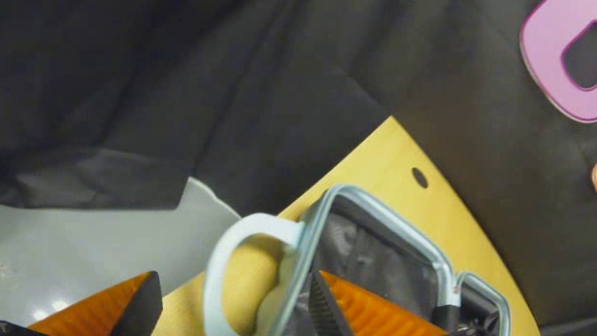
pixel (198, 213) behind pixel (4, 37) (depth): 75.9 cm
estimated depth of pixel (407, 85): 66.2 cm
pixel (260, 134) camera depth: 87.7 cm
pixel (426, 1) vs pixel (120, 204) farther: pixel (120, 204)
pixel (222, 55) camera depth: 62.9 cm
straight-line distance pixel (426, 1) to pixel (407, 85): 22.6 cm
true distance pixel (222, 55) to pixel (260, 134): 30.7 cm
